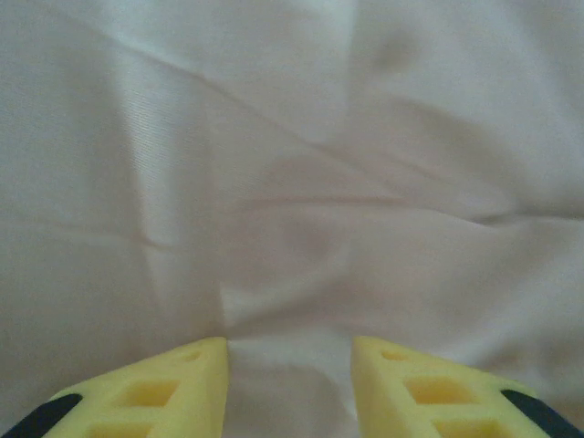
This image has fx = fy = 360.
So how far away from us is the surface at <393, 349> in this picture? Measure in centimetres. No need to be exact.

Roughly 8 centimetres from the viewpoint.

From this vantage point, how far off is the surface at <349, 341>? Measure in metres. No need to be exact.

0.12 metres, roughly.

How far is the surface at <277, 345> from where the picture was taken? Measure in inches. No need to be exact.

4 inches.

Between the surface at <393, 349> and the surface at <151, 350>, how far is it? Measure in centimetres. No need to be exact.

Close to 6 centimetres.

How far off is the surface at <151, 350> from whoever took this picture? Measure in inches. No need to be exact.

Close to 4 inches.

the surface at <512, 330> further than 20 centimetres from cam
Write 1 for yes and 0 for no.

0

